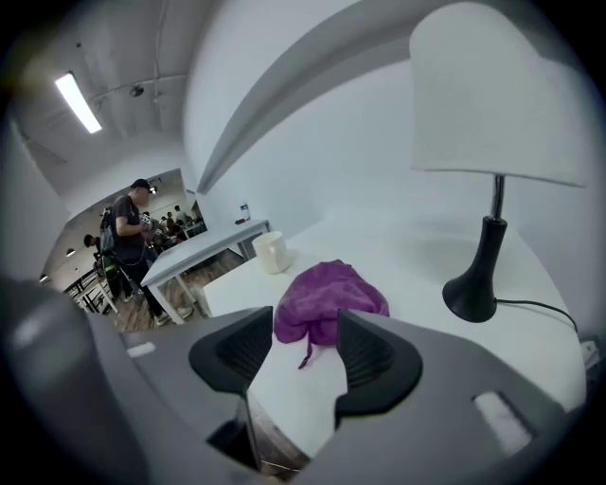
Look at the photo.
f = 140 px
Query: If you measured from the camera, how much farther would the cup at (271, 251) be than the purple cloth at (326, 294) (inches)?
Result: 4.1 inches
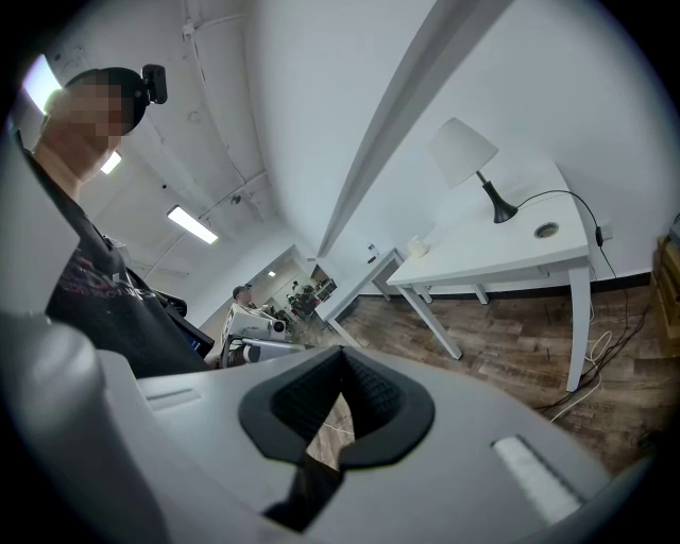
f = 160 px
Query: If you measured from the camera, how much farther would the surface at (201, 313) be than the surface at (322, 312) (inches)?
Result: 52.1 inches
